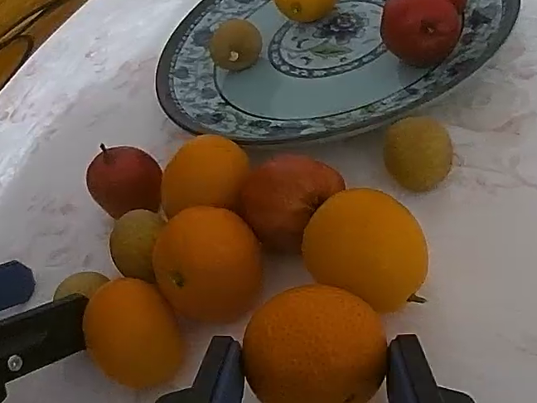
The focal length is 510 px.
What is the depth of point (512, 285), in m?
0.141
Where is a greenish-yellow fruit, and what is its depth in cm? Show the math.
Location: (420, 153)
Opposite edges: (418, 117), (418, 191)
Apparent size = 191 − 117 = 74 px
Physical size ≈ 2.4 cm
Distance from the camera = focal length × physical size / apparent size = 510 × 2.4 / 74 = 16.5 cm
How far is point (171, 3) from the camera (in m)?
0.332
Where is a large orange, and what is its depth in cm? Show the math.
Location: (314, 348)
Opposite edges: (243, 354), (386, 354)
Apparent size = 386 − 243 = 143 px
Physical size ≈ 3.3 cm
Distance from the camera = focal length × physical size / apparent size = 510 × 3.3 / 143 = 11.8 cm
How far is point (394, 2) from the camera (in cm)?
18.8
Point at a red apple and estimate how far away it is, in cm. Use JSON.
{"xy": [420, 22], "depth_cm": 18.2}
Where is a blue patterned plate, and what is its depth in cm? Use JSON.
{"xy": [327, 79], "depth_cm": 21.5}
